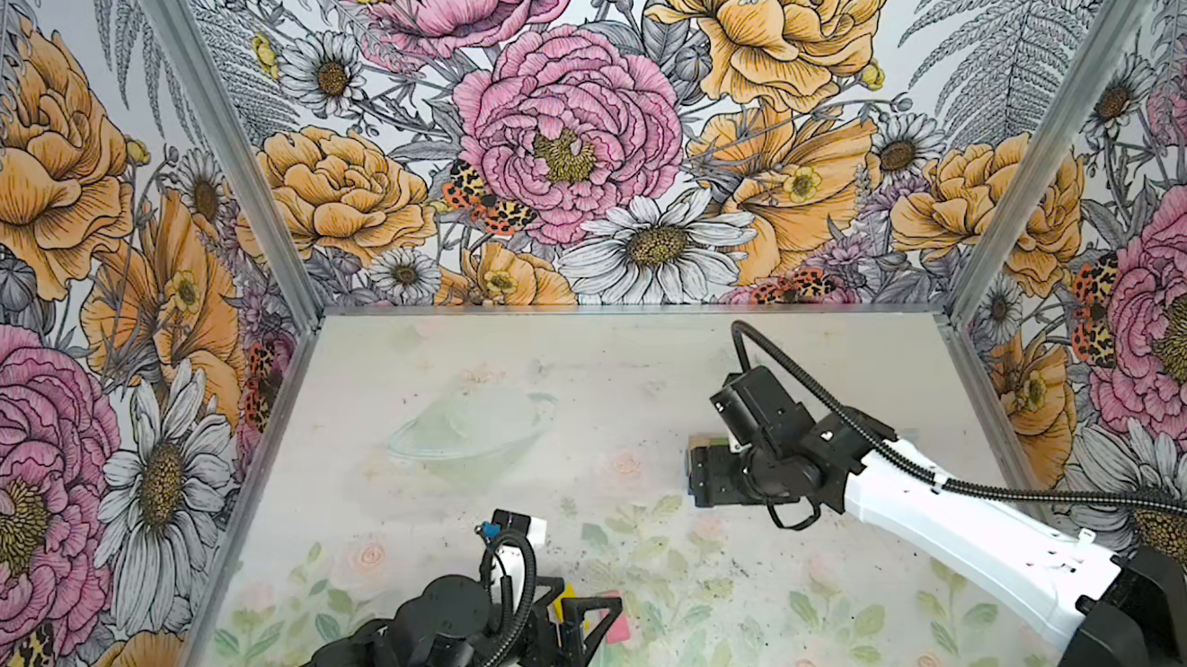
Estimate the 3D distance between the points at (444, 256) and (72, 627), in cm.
72.5
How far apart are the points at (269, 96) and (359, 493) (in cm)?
58.5
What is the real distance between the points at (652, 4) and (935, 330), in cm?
74.4
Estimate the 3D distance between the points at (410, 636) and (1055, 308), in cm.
100.7
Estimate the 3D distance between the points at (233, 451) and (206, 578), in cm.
18.5
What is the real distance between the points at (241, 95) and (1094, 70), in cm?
116.6
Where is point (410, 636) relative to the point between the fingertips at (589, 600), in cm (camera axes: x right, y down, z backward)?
-13.0, -3.9, 19.9
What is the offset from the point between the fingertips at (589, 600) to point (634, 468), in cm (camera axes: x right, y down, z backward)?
6.0, -9.6, -30.9
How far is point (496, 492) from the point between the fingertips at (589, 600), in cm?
35.5
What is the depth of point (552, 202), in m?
1.106
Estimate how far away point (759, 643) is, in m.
0.865
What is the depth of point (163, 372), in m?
0.867
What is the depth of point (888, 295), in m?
1.268
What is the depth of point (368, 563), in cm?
92.8
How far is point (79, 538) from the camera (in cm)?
73.1
